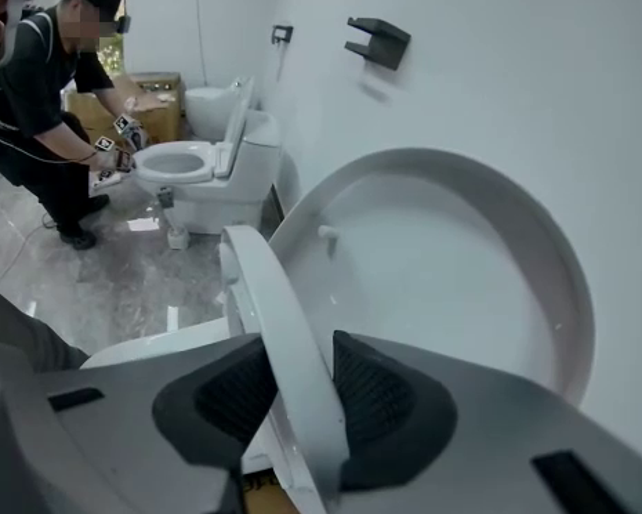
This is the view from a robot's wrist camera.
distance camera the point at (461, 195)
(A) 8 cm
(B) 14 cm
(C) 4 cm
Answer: B
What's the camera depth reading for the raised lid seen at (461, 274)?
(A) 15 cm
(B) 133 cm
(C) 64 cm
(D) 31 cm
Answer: A
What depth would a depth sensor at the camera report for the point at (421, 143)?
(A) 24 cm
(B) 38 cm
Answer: B
